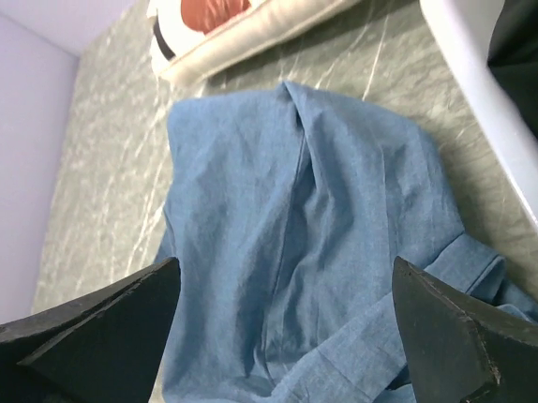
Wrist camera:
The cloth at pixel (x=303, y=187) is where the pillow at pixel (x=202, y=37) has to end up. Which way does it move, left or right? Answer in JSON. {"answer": "right"}
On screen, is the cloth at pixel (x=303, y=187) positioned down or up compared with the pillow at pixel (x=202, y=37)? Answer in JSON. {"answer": "down"}
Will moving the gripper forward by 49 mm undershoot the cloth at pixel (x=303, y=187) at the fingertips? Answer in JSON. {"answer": true}
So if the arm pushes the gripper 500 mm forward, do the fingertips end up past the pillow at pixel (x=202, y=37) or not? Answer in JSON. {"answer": true}
